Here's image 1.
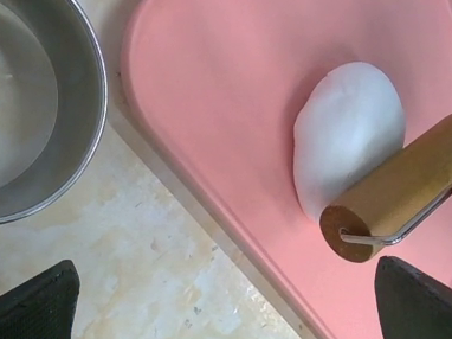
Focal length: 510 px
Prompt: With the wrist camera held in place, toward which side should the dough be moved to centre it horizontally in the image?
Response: left

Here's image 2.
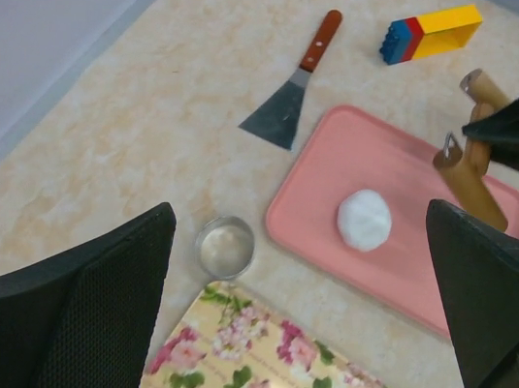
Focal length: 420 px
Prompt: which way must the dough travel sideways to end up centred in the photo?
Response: left

